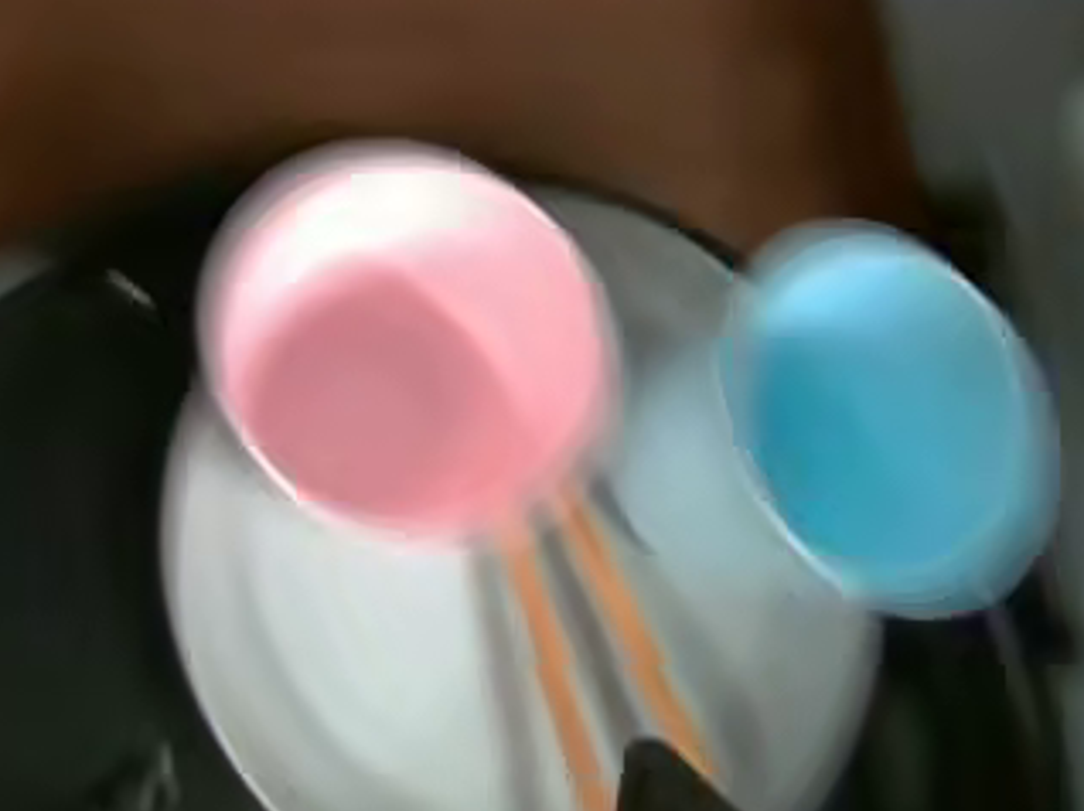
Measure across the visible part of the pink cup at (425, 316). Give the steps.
Actual size: about 7.6 cm
Opposite edges: (269, 473), (536, 206)
Size in the image = sqrt((536 - 269)^2 + (473 - 206)^2) = 378 px
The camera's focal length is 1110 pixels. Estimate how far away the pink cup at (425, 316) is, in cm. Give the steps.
Distance = focal length * actual size / size in the image = 1110 * 7.6 / 378 = 22.3 cm
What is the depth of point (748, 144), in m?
0.347
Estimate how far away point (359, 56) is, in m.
0.324
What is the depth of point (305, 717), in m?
0.277
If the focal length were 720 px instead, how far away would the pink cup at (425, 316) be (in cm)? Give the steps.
Distance = focal length * actual size / size in the image = 720 * 7.6 / 378 = 14.5 cm
